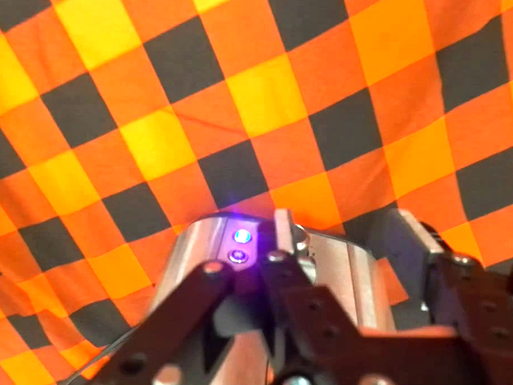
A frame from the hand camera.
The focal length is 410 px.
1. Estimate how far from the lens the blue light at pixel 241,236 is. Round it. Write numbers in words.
twenty-seven centimetres
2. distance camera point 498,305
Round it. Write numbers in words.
ten centimetres
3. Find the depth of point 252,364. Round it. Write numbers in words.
twenty centimetres
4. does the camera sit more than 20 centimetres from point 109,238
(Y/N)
Y
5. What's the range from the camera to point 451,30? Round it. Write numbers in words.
twenty-four centimetres
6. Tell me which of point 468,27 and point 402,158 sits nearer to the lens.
point 468,27
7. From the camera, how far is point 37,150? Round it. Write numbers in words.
thirty-one centimetres
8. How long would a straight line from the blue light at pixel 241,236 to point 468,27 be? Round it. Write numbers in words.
nineteen centimetres
